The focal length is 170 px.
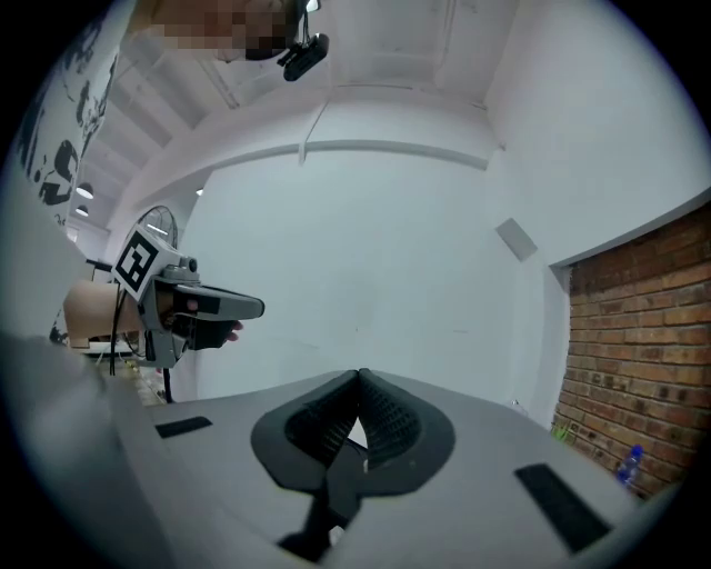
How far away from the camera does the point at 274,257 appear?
3.202 ft

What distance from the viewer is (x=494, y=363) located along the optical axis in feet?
2.414

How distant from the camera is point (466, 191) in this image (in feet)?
3.048

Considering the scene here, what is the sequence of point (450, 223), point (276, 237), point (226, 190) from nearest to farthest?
point (450, 223) → point (276, 237) → point (226, 190)

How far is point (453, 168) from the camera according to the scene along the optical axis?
97.0 centimetres

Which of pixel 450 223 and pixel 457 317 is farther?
pixel 450 223

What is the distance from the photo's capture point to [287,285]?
3.060ft

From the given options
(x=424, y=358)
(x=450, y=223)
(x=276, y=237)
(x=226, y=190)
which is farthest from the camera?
(x=226, y=190)

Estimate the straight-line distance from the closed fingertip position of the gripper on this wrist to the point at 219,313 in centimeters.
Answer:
15.8

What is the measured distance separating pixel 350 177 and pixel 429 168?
1.840 feet

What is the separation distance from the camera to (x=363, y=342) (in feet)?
2.731

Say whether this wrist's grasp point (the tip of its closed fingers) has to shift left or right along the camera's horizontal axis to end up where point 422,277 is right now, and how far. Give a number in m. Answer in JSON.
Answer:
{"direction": "right", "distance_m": 0.358}

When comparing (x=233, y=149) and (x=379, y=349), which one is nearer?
(x=379, y=349)

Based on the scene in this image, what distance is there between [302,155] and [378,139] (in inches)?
23.56

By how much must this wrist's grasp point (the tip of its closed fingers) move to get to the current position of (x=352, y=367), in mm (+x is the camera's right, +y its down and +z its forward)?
(-16, 369, 704)

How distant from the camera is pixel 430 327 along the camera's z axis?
0.813m

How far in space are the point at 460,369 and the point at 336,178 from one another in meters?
1.404

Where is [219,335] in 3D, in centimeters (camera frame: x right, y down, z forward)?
(-18.1, 6.5, 17.9)

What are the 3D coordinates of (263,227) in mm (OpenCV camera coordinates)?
(-639, -398, 1029)

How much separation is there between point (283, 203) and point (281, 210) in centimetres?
5.5

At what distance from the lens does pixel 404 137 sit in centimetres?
98.3

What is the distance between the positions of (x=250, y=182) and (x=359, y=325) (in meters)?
1.427

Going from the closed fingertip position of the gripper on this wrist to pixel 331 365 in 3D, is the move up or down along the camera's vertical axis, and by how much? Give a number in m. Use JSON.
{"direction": "down", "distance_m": 0.366}

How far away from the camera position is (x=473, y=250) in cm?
85.8

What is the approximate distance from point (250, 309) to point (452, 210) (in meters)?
1.142

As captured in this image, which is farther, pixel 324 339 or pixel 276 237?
pixel 276 237

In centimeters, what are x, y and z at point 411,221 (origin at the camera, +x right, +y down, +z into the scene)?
(32.0, -37.4, 92.4)
